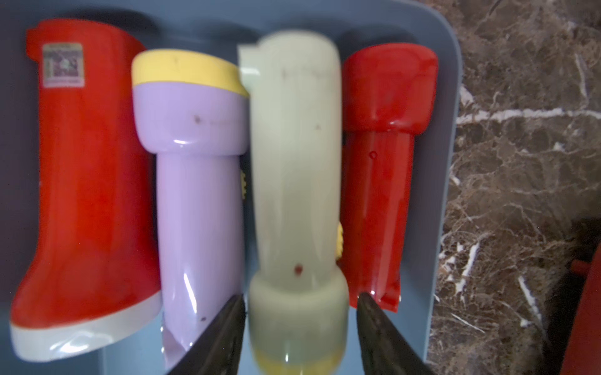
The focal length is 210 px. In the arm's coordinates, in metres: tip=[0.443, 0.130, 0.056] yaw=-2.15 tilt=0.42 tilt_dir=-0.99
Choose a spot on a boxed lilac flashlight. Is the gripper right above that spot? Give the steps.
Boxed lilac flashlight: at (198, 194)
Going straight down, the gripper lands at: (300, 306)
Offset right in the image ≈ -0.042 m
Offset up in the image ≈ 0.048 m
Image right, in the arm's axes = (cos(yaw), sin(yaw)) = (cos(-2.15), sin(-2.15)) = (-0.547, -0.837)
Image up, in the arm's axes = (-sin(yaw), cos(yaw)) = (0.837, -0.547)
Move = offset right * image right + offset up * image up = -0.042 * (-0.547, -0.837) + 0.048 * (0.837, -0.547) = (0.063, 0.009) m
Goal = tip + move = (0.443, 0.130) + (0.063, 0.009) = (0.506, 0.139) m
Length of the move = sqrt(0.063^2 + 0.009^2) = 0.064 m
Lined up (within 0.02 m)? 0.064 >= 0.02, so no
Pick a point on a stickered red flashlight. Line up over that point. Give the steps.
Stickered red flashlight: at (88, 181)
Going straight down, the gripper lands at: (300, 306)
Offset right in the image ≈ -0.084 m
Offset up in the image ≈ 0.053 m
Image right, in the arm's axes = (cos(yaw), sin(yaw)) = (cos(-2.15), sin(-2.15)) = (-0.547, -0.837)
Image up, in the arm's axes = (-sin(yaw), cos(yaw)) = (0.837, -0.547)
Move = offset right * image right + offset up * image up = -0.084 * (-0.547, -0.837) + 0.053 * (0.837, -0.547) = (0.090, 0.041) m
Goal = tip + move = (0.443, 0.130) + (0.090, 0.041) = (0.533, 0.171) m
Length of the move = sqrt(0.090^2 + 0.041^2) = 0.099 m
Lined up already (within 0.02 m)? 0.099 >= 0.02, so no
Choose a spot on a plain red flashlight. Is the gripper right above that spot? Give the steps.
Plain red flashlight: at (377, 194)
Going straight down, the gripper lands at: (300, 306)
Offset right in the image ≈ 0.038 m
Offset up in the image ≈ 0.046 m
Image right, in the arm's axes = (cos(yaw), sin(yaw)) = (cos(-2.15), sin(-2.15)) = (-0.547, -0.837)
Image up, in the arm's axes = (-sin(yaw), cos(yaw)) = (0.837, -0.547)
Move = offset right * image right + offset up * image up = 0.038 * (-0.547, -0.837) + 0.046 * (0.837, -0.547) = (0.018, -0.057) m
Goal = tip + move = (0.443, 0.130) + (0.018, -0.057) = (0.461, 0.073) m
Length of the move = sqrt(0.018^2 + (-0.057)^2) = 0.060 m
Lined up (within 0.02 m)? 0.060 >= 0.02, so no
